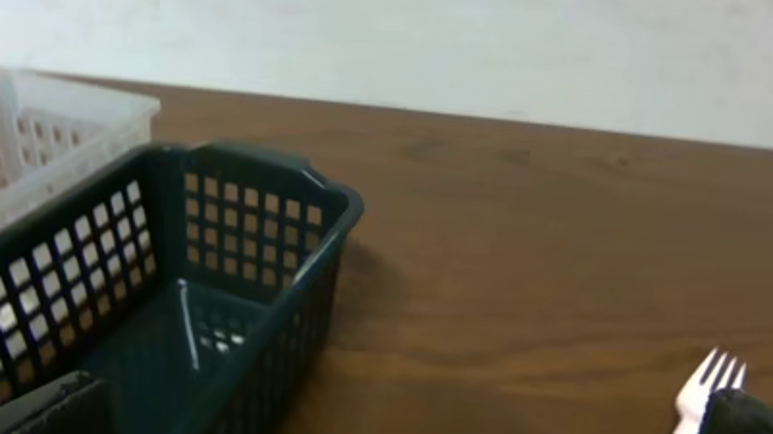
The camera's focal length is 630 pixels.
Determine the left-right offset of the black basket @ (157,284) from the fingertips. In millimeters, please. left by 139 mm
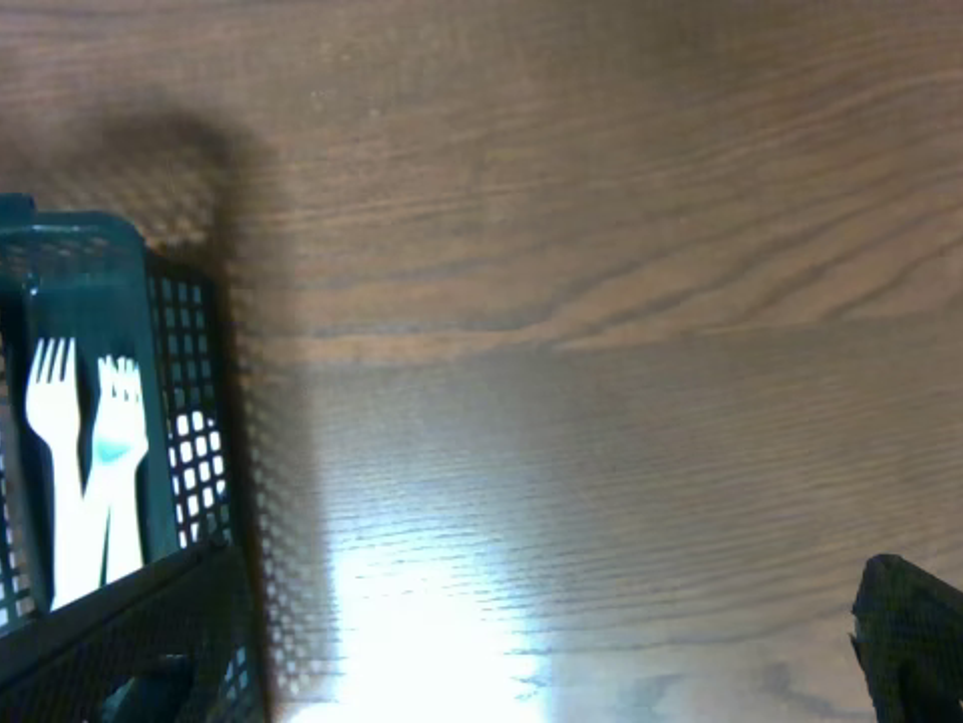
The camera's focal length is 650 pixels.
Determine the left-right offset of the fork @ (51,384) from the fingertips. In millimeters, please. left by 258 mm
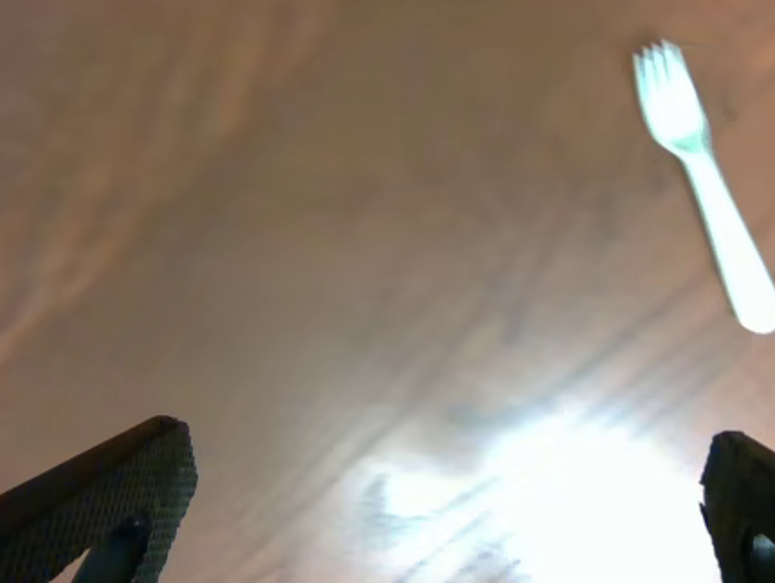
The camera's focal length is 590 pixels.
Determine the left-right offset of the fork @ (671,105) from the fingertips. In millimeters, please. right by 116 mm
